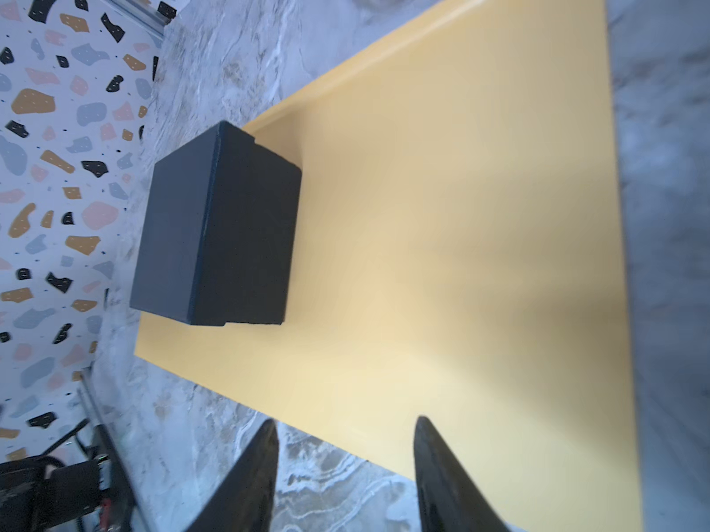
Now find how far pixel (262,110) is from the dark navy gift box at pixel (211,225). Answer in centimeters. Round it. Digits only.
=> 18
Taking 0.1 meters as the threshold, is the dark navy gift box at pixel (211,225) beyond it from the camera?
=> Yes.
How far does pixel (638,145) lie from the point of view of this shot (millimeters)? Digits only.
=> 125
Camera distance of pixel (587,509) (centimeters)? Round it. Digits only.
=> 12
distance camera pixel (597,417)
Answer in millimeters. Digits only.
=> 121
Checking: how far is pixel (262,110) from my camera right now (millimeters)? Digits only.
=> 316
